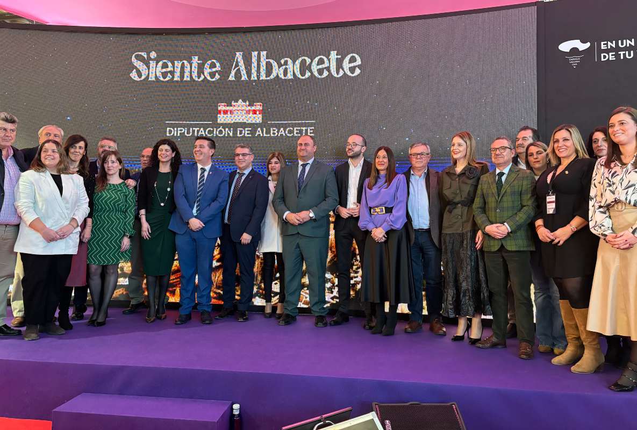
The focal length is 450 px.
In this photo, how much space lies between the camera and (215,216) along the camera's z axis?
404cm

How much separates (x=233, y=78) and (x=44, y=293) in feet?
9.56

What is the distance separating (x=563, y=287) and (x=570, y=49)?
2500 millimetres

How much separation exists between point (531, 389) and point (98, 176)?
3606 mm

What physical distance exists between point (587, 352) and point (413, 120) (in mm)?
2693

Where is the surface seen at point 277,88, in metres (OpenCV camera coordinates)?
(-0.46, -1.40, 4.97)

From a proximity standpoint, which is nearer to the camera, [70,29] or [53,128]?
[53,128]

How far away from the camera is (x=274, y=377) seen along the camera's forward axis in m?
2.63

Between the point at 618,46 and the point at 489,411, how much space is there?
3.52 m

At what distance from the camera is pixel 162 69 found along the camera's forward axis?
16.7 feet

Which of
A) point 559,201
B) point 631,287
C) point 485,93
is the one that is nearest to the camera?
point 631,287

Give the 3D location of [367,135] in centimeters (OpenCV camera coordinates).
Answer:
(52, -84, 474)

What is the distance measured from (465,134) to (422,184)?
538 mm

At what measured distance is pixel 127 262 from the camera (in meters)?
4.86

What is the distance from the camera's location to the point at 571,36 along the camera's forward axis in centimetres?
417

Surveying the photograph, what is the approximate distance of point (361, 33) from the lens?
4809 millimetres

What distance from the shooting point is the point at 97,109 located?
5.09 meters

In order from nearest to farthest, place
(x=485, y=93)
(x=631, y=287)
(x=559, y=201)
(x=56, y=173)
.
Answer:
(x=631, y=287) → (x=559, y=201) → (x=56, y=173) → (x=485, y=93)

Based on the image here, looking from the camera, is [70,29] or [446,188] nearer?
[446,188]

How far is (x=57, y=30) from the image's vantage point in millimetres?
5133

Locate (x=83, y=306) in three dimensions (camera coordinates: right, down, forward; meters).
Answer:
(-2.17, 0.85, 4.14)

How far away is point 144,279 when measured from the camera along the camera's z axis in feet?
15.6

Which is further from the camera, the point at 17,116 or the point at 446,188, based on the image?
the point at 17,116
